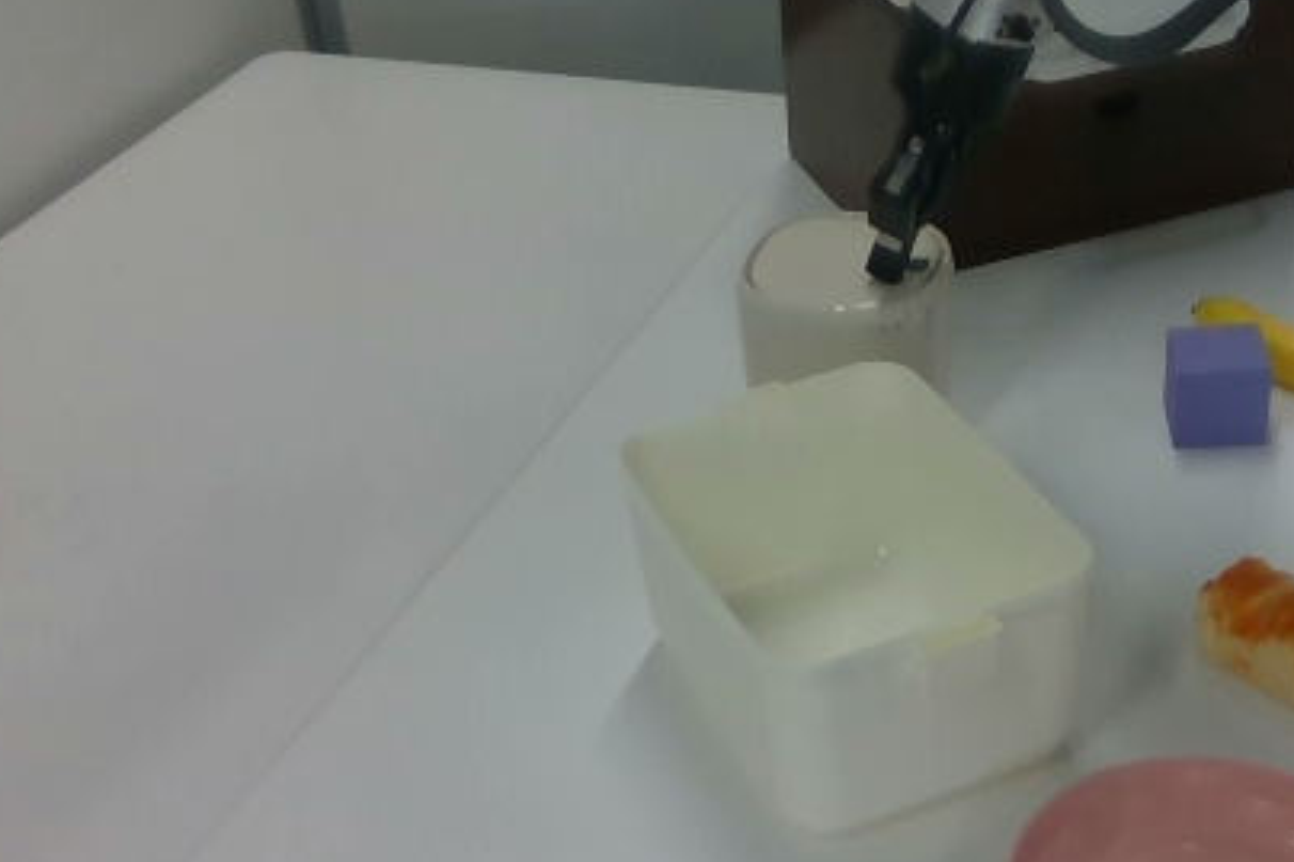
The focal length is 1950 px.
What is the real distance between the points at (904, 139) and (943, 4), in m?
0.084
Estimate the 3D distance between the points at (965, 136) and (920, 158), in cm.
4.8
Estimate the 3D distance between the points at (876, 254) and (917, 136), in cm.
9.9
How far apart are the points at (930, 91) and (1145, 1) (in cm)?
19.6
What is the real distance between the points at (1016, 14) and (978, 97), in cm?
5.6
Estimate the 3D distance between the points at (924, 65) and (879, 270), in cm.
14.8
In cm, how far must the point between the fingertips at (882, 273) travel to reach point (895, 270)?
1.5
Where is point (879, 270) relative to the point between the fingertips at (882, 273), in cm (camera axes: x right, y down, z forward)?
-0.3, 0.0, -1.6
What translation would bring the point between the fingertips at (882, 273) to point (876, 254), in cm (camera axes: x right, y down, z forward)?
-0.5, -0.9, -2.1
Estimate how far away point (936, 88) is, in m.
1.092
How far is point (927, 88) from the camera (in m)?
1.096
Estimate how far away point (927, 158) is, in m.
1.114
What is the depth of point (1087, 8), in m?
0.933
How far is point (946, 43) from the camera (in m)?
1.079
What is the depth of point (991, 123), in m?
1.110
